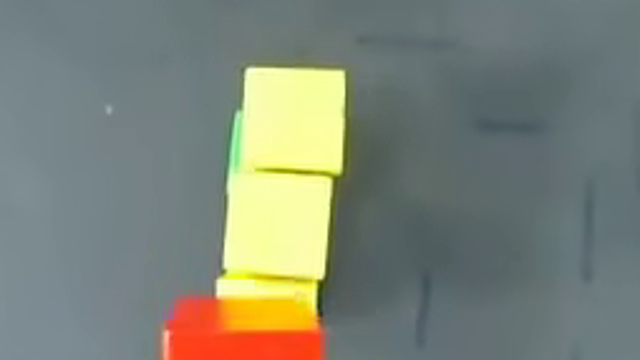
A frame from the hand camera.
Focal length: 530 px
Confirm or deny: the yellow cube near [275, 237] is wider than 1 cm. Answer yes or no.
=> Yes
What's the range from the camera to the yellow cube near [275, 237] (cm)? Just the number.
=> 15.6
